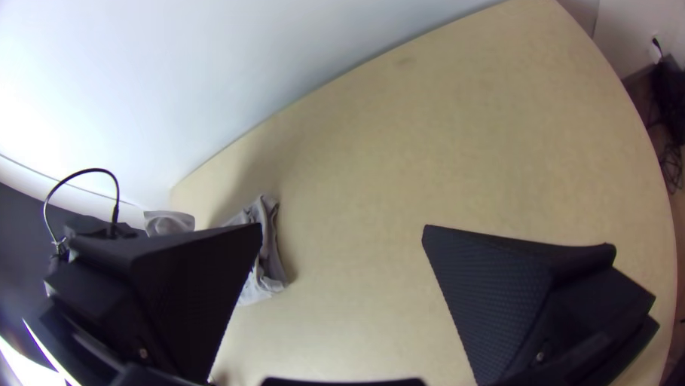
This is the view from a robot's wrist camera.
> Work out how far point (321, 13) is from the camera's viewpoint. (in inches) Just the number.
13.4
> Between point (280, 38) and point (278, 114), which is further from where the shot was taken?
point (278, 114)
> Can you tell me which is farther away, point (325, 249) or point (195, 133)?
point (195, 133)
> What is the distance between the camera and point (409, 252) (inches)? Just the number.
12.6
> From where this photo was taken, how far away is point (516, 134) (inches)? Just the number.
10.4
